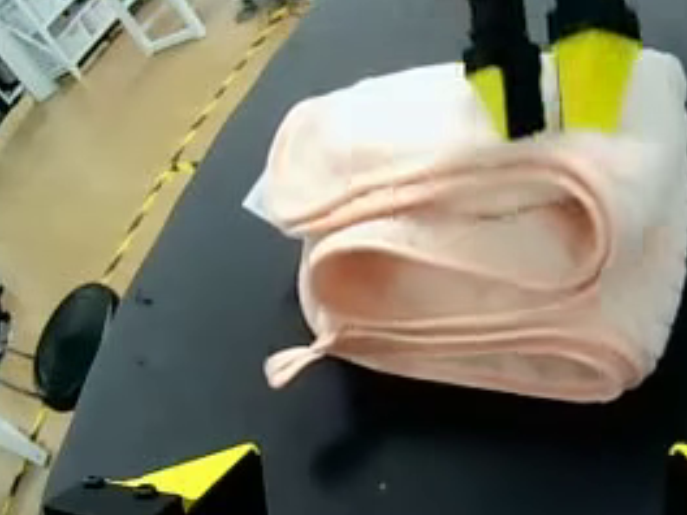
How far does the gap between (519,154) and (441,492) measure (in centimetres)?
14.3

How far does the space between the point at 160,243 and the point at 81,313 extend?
36.17 inches

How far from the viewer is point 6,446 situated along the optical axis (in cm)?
147.0

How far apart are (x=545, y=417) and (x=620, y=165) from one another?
0.110m

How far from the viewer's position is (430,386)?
249 millimetres

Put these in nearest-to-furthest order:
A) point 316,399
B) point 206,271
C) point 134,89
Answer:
point 316,399 < point 206,271 < point 134,89

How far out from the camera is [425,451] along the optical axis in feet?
0.761

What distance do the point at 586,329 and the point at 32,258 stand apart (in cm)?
269.5

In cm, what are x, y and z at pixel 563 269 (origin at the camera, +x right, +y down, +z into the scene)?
(7.8, 0.4, 18.5)

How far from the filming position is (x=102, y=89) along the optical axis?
3142 mm

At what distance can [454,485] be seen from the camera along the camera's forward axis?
0.713 ft

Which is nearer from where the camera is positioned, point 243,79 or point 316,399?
point 316,399

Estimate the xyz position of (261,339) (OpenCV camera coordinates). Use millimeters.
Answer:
(-48, 47, 315)

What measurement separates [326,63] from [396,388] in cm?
31.3

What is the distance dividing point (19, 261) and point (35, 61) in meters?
2.140

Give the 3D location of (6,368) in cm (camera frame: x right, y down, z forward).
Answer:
(-145.2, 45.7, 199.2)

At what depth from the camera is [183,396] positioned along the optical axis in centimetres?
32.1

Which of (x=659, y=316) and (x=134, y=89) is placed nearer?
(x=659, y=316)

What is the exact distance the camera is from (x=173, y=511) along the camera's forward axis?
7.7 cm

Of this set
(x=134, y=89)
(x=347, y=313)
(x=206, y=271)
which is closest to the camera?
(x=347, y=313)

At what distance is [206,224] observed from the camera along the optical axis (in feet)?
1.334

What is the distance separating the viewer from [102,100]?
3.015 meters

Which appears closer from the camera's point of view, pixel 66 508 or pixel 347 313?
pixel 66 508
